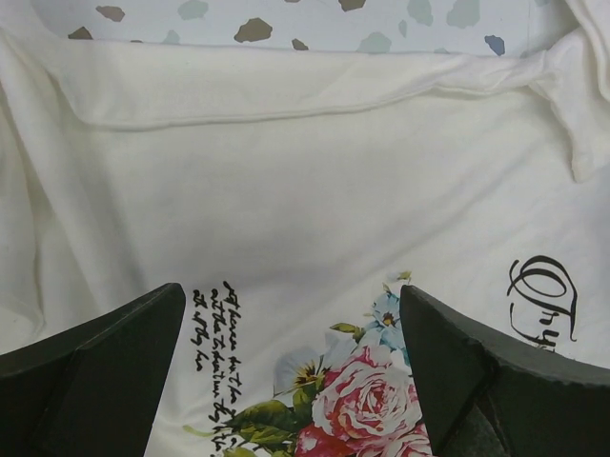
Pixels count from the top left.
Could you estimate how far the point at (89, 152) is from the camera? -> 17.5 centimeters
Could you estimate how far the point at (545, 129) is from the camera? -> 23.5 centimeters
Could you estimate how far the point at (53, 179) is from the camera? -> 17.3 centimeters
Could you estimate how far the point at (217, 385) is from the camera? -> 20.9 centimeters
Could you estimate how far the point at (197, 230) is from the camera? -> 19.3 centimeters
